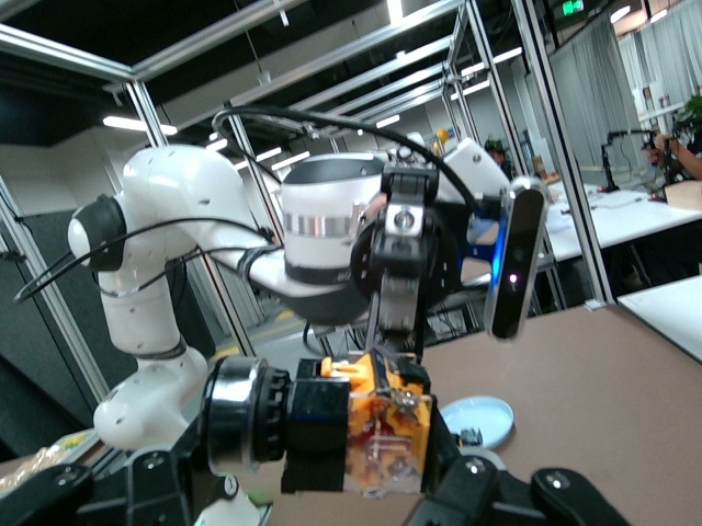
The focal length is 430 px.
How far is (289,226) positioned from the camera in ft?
1.162

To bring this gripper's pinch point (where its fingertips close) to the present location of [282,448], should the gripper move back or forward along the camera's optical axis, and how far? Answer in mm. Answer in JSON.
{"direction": "back", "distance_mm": 37}

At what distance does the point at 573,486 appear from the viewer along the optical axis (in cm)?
10.1

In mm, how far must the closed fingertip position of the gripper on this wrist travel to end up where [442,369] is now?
1108

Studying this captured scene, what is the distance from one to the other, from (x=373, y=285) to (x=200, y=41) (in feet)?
4.198

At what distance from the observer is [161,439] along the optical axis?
60.5cm

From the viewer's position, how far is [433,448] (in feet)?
0.396

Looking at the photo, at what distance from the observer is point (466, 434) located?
33.99 inches

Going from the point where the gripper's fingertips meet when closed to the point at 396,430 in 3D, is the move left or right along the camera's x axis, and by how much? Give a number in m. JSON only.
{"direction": "right", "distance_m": 0.023}

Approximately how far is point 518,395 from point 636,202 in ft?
6.290

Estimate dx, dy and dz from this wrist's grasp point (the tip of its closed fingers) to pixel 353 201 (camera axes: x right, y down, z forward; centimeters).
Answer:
(1.1, -10.7, 15.5)

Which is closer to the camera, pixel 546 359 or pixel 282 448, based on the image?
pixel 282 448

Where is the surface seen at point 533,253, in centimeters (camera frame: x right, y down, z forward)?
(11.0, -0.7, 25.9)

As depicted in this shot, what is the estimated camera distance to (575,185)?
1.210m

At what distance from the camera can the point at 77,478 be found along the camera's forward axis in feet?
0.338

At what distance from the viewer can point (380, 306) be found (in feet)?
0.877

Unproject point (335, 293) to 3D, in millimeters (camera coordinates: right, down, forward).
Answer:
(-16, 24, 358)

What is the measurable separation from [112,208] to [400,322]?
426mm

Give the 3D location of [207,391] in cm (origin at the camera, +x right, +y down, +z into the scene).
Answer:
(-4.4, 3.8, 12.6)

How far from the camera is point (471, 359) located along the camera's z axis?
47.56 inches

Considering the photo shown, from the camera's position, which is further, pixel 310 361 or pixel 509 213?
pixel 509 213

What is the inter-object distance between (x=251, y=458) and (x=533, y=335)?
1218 millimetres

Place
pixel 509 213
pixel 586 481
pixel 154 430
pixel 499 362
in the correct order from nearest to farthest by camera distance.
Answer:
pixel 586 481
pixel 509 213
pixel 154 430
pixel 499 362

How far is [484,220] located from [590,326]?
1.044 m

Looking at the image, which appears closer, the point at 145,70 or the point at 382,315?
the point at 382,315

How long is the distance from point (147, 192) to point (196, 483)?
451mm

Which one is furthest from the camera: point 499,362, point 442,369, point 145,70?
point 145,70
